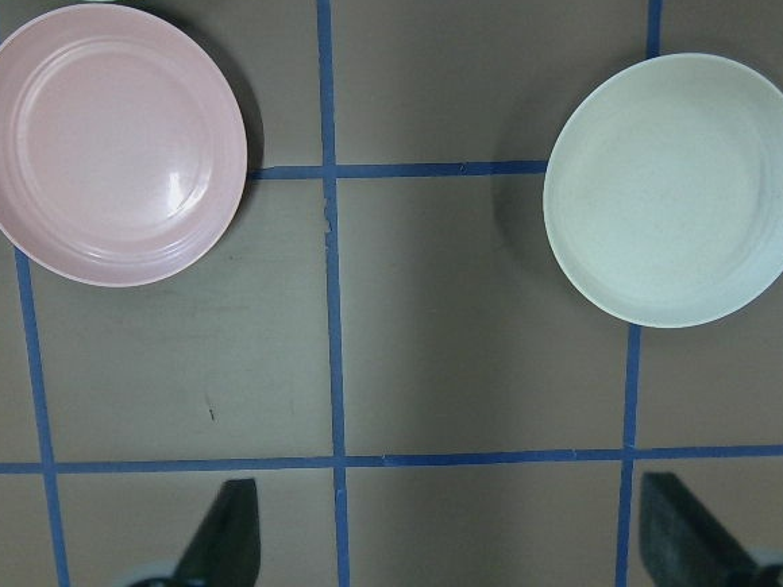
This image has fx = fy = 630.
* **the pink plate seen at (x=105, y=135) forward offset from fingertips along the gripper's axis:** 33 cm.
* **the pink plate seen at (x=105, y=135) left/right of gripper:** Left.
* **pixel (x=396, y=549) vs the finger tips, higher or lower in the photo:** Lower.
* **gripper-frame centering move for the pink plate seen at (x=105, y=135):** Left by 23 cm, then up by 12 cm.
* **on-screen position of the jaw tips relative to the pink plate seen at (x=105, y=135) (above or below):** Below.
